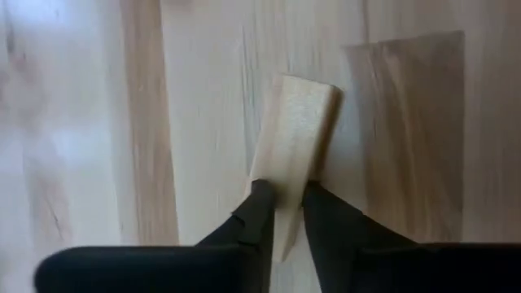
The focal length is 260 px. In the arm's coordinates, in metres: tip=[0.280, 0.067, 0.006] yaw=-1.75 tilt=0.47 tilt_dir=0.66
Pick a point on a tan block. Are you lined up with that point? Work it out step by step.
Tan block: at (294, 155)
Spot straight below the gripper: (287, 195)
Gap right in the image: about 0.005 m
Gap up in the image: about 0.017 m
Image right, in the arm's axes = (cos(yaw), sin(yaw)) = (cos(-1.75), sin(-1.75)) = (-0.178, -0.984)
Image up, in the arm's axes = (-sin(yaw), cos(yaw)) = (0.984, -0.178)
Move = gap right * image right + gap up * image up = 0.005 * (-0.178, -0.984) + 0.017 * (0.984, -0.178) = (0.016, -0.008) m
New position = tip + move = (0.280, 0.067) + (0.016, -0.008) = (0.296, 0.059) m
Distance to move = sqrt(0.016^2 + (-0.008)^2) = 0.018 m
Lined up (within 0.02 m)? 0.018 < 0.02, so yes
